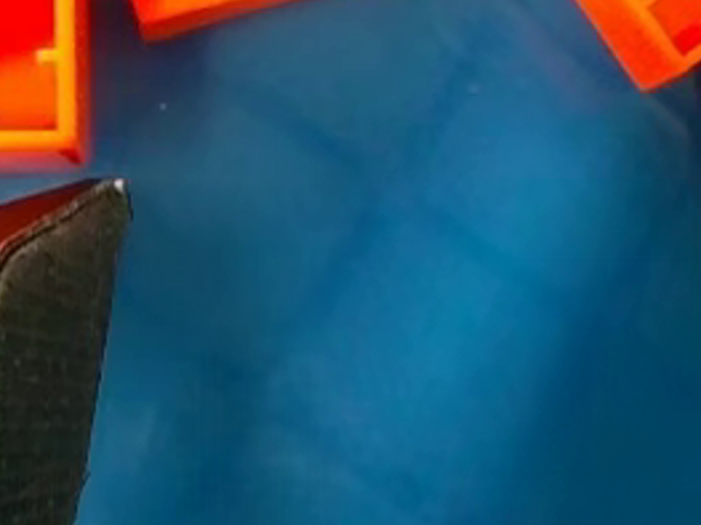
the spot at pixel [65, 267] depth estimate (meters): 0.08
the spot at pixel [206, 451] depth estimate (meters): 0.11
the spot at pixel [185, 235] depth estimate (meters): 0.11
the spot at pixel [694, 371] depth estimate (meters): 0.12
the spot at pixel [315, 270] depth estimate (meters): 0.12
